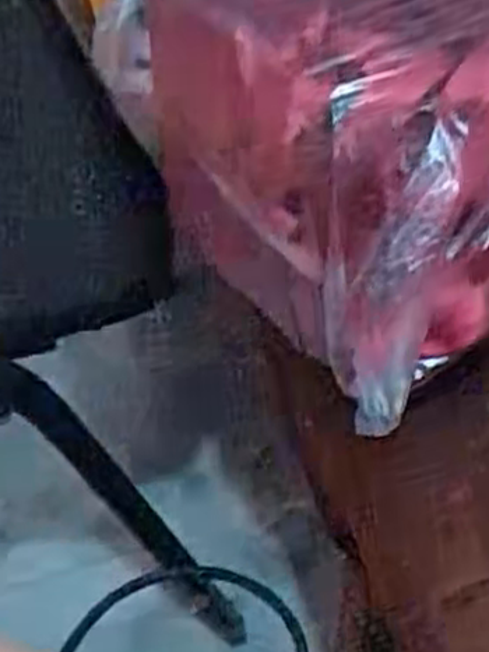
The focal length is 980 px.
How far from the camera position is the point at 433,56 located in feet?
1.252

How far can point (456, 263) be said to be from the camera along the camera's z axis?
0.393 meters

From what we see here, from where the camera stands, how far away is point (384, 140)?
372 mm

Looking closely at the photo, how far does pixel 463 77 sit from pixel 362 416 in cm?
13.3

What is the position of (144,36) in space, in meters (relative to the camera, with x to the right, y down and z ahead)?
(-0.050, -0.148, 0.525)

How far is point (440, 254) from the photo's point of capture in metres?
0.371

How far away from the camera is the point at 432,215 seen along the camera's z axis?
36.4 cm

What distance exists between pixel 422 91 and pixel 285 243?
0.088 metres

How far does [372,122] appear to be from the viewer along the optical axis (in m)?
0.372

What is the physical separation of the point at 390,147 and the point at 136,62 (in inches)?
9.07

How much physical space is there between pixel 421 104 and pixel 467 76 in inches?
0.83

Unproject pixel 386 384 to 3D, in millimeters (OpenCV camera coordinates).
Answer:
(55, 23, 377)

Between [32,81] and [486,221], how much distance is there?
0.372 m

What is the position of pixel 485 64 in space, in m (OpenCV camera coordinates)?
(0.092, -0.099, 0.376)

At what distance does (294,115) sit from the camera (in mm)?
400

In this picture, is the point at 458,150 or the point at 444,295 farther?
the point at 444,295

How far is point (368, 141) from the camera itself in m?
0.373

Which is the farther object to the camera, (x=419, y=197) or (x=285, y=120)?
(x=285, y=120)

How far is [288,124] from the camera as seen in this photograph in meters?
0.406

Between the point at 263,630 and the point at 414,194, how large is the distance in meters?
0.682
